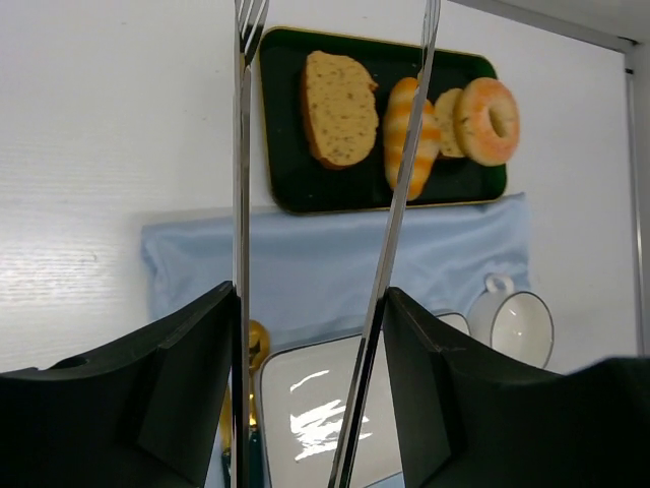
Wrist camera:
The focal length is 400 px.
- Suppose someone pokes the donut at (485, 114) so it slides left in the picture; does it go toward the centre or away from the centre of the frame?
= toward the centre
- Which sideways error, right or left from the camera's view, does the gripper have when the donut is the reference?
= left
